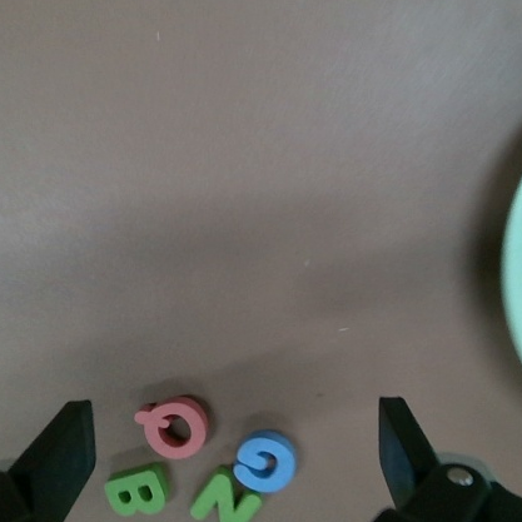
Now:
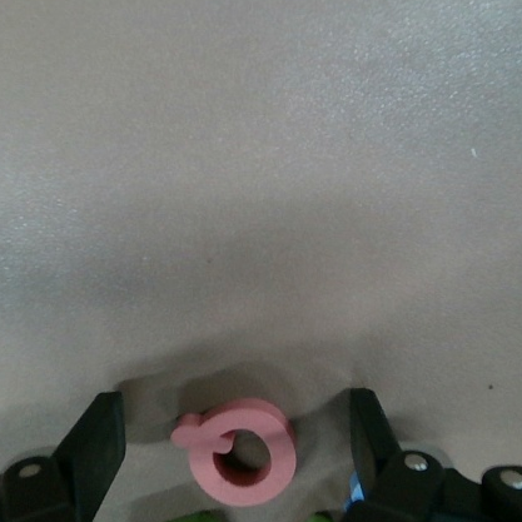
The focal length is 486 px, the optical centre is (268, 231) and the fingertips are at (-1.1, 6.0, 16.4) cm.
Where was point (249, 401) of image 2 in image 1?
[179, 398]
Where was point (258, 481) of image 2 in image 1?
[184, 444]
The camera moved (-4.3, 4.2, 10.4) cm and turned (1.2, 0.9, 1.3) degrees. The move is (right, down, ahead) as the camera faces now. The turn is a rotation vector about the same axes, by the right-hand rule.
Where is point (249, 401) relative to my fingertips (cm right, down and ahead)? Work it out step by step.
Match in image 1: (179, 398)
Lens distortion: small
Corrected for the turn = (179, 398) rotated by (-1.2, -0.9, -1.3) degrees = (174, 412)
Shift in x = 174 − 249 = -75 px
Pixels from centre = 174 − 268 = -94 px
Depth = (focal length × move right − pixels from centre × move ahead) / shift = (486 × (-4.3) − (-94) × 10.4) / (-75) = (-2089.8 − (-977.6)) / (-75) = -1112.2 / (-75) = 14.8 cm
Right of the camera = (x − centre x) × depth / focal length = (249 − 268) × 14.8 / 486 = -0.6 cm
Down from the camera = (y − centre y) × depth / focal length = (401 − 231) × 14.8 / 486 = 5.2 cm
From the fingertips = (right, down, depth) − fingertips = (-0.6, 5.2, 14.8) − (-1.1, 6.0, 16.4) = (0.5, -0.8, -1.6) cm
Between the fingers? yes
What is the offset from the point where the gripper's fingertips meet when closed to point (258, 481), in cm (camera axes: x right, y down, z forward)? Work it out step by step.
Match in image 1: (184, 444)
Lens distortion: small
Corrected for the turn = (184, 444) rotated by (-1.2, -0.9, -1.3) degrees = (180, 459)
Shift in x = 180 − 258 = -78 px
Pixels from centre = 180 − 268 = -88 px
Depth = (focal length × move right − pixels from centre × move ahead) / shift = (486 × (-4.3) − (-88) × 10.4) / (-78) = (-2089.8 − (-915.2)) / (-78) = -1174.6 / (-78) = 15.1 cm
Right of the camera = (x − centre x) × depth / focal length = (258 − 268) × 15.1 / 486 = -0.3 cm
Down from the camera = (y − centre y) × depth / focal length = (481 − 231) × 15.1 / 486 = 7.8 cm
From the fingertips = (right, down, depth) − fingertips = (-0.3, 7.8, 15.1) − (-1.1, 6.0, 16.4) = (0.8, 1.8, -1.3) cm
Between the fingers? maybe
